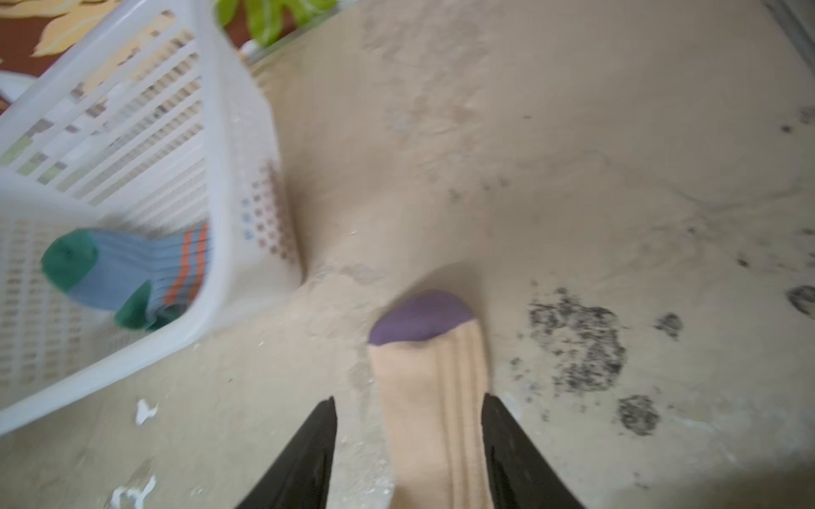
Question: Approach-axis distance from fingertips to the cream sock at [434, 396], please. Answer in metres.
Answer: about 0.068 metres

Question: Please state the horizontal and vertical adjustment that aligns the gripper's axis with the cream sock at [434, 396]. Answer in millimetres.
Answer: right 19 millimetres and down 76 millimetres

